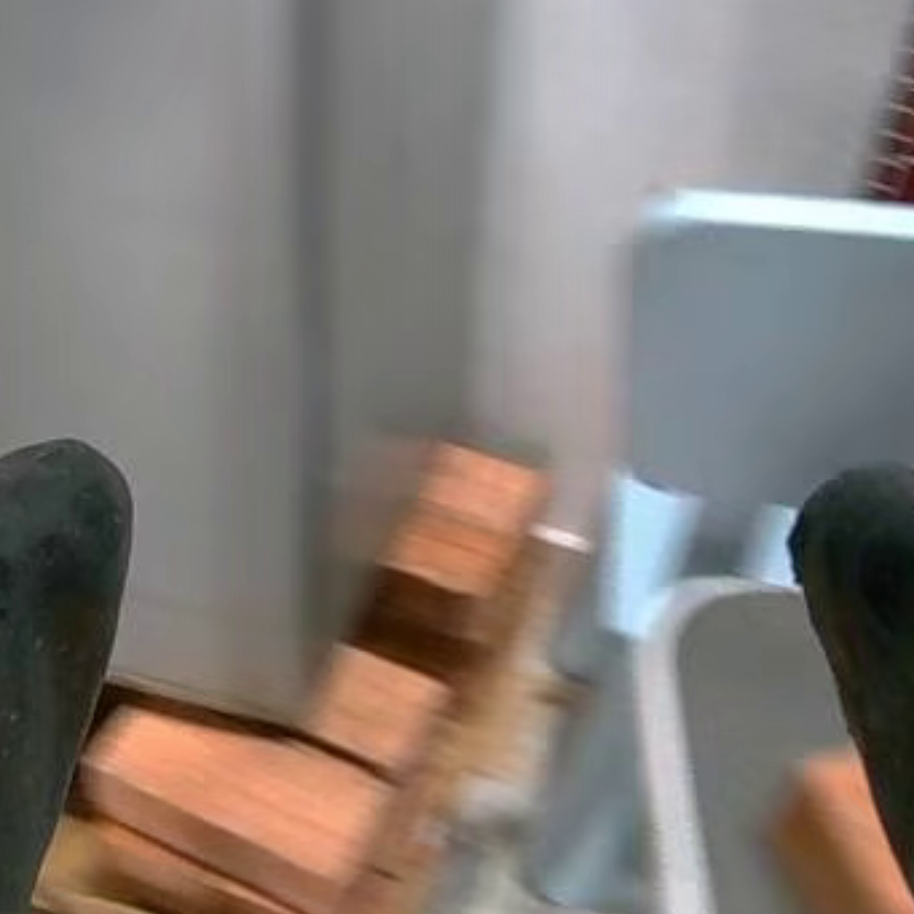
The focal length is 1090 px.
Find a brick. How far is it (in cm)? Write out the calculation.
Position in the image: (288, 818)
Edge pixels: (104, 729), (369, 858)
Span in pixels = √((369 - 104)² + (858 - 729)²) = 295 px
Real span ≈ 21.0 cm
Distance = focal length × real span / span in pixels = 1090 × 21.0 / 295 = 77.6 cm
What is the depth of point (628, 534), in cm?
59.3
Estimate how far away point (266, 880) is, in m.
0.704
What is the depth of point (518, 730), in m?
0.982
